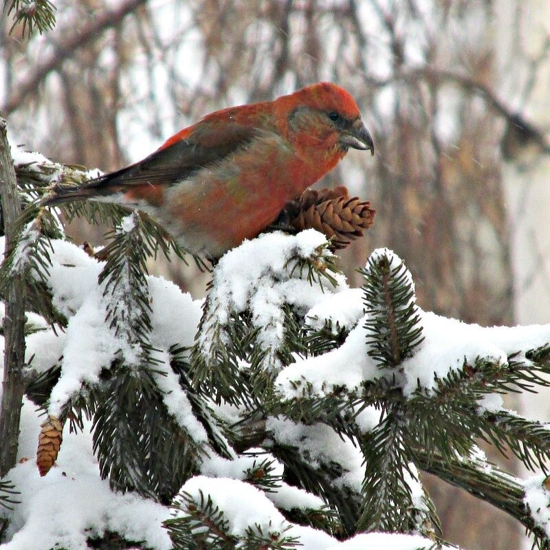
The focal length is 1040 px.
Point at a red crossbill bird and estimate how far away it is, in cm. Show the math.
Pixel: (234, 168)
Edge pixels: (45, 203), (361, 121)
Size in the image = sqrt((361 - 45)^2 + (203 - 121)^2) = 326 px
Actual size ≈ 15.5 cm
Depth = focal length * actual size / size in the image = 1040 * 15.5 / 326 = 49.4 cm
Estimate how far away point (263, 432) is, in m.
0.34
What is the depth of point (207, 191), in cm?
48.3
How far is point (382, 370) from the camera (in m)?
0.29
